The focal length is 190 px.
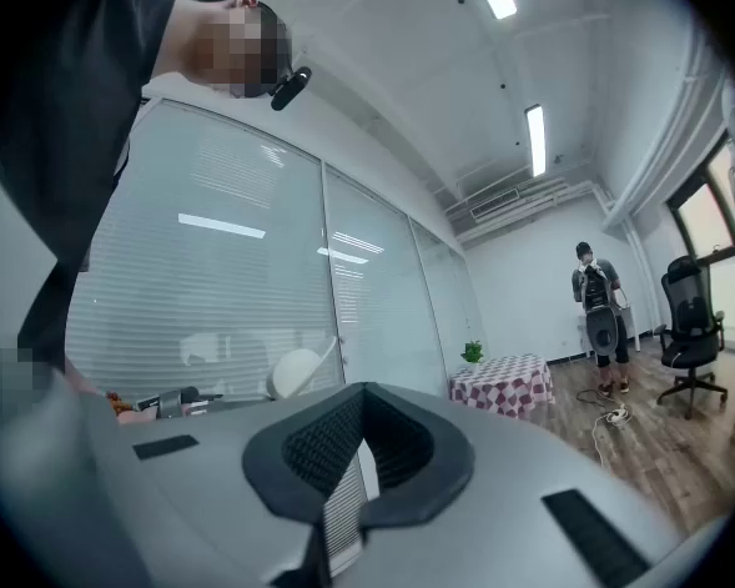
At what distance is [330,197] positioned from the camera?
1.141 m

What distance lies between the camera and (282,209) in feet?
2.864

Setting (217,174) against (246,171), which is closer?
(217,174)

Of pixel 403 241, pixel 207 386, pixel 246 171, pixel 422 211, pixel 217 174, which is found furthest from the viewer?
pixel 422 211

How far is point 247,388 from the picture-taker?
1.835 feet

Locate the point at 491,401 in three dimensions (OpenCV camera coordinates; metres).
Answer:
(0.848, 0.739, 1.051)

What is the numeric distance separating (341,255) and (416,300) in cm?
76.1

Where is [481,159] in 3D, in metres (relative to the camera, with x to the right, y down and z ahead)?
(1.815, -2.165, 2.360)

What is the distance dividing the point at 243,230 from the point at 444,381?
5.875 ft

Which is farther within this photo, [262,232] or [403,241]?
[403,241]

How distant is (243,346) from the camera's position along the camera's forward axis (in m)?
0.599

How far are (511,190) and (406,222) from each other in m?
2.387

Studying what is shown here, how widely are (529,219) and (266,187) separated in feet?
14.372

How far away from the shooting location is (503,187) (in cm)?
291.1

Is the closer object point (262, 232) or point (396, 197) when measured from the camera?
point (262, 232)

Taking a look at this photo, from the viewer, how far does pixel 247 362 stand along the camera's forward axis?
591 mm

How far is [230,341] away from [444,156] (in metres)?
3.355

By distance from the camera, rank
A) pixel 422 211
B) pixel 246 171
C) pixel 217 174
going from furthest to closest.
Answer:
pixel 422 211, pixel 246 171, pixel 217 174

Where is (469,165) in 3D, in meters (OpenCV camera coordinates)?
(1.677, -2.116, 2.511)

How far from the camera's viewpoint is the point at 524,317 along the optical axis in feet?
9.331

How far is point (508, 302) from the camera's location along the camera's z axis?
3.080 metres

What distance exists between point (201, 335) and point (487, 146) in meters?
3.696

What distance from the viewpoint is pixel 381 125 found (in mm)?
1916
